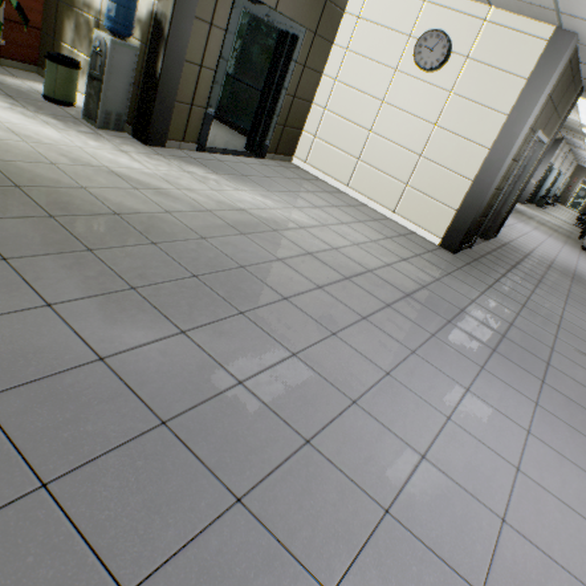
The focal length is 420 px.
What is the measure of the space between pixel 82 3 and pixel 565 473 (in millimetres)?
7504

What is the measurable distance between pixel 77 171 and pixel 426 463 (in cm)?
388

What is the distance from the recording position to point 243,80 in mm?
8199

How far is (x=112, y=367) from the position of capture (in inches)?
87.8

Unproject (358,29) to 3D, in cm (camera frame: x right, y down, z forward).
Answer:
(110, -432, 675)

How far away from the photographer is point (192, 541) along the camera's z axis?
5.36 ft

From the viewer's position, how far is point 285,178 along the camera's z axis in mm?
6781

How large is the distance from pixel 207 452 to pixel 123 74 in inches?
196

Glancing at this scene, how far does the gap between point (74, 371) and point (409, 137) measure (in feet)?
19.8

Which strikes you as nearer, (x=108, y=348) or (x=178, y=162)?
(x=108, y=348)

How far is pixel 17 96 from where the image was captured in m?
5.48

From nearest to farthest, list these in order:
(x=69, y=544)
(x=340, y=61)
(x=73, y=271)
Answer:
1. (x=69, y=544)
2. (x=73, y=271)
3. (x=340, y=61)

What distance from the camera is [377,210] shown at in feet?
23.4

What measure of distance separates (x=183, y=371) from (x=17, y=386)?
27.9 inches

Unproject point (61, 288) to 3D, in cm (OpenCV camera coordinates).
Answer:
(-132, -3, 263)

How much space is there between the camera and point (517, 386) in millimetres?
3473

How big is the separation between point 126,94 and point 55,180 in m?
2.21

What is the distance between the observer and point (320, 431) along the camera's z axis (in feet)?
7.55

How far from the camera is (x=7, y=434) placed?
1778mm

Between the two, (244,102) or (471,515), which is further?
(244,102)

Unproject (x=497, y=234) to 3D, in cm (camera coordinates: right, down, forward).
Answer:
(462, -133, 903)

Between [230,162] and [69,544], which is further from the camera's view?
[230,162]

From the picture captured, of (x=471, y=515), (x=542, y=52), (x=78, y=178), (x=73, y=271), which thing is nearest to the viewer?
(x=471, y=515)
